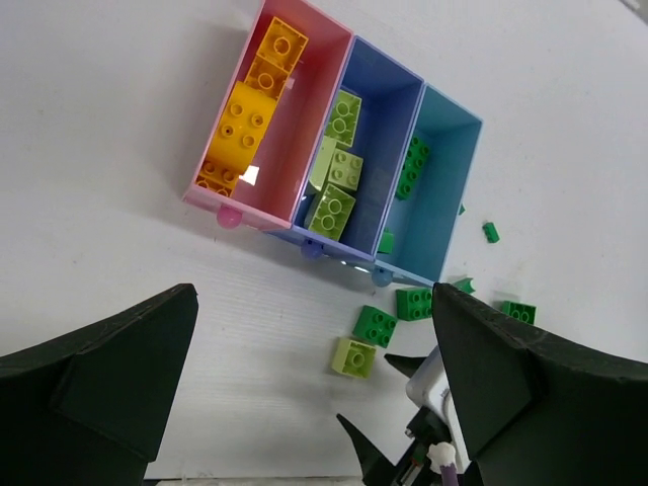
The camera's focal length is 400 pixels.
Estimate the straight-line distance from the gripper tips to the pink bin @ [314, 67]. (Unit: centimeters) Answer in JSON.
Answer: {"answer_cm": 27.4}
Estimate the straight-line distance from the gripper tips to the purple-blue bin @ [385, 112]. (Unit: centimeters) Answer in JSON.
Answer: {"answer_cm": 27.9}
